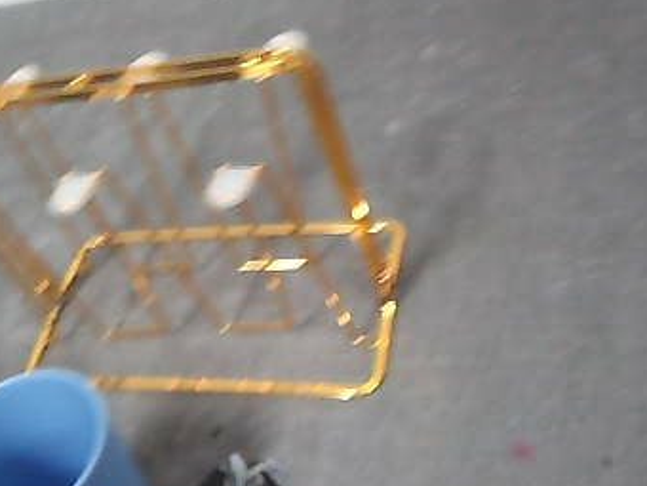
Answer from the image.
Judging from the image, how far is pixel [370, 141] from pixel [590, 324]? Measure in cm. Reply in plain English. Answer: Measured in 3D, the distance from pixel [370, 141] to pixel [590, 324] is 20.7 centimeters.
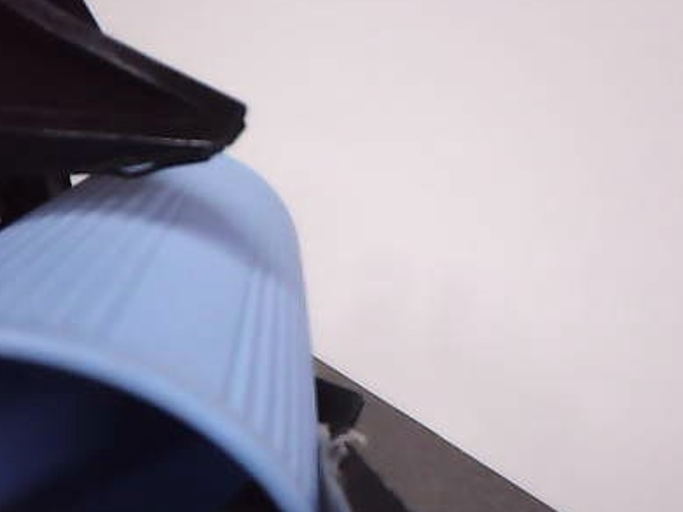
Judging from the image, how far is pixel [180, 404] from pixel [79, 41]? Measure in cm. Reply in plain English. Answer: Measured in 3D, the distance from pixel [180, 404] to pixel [79, 41] is 7.0 centimeters.
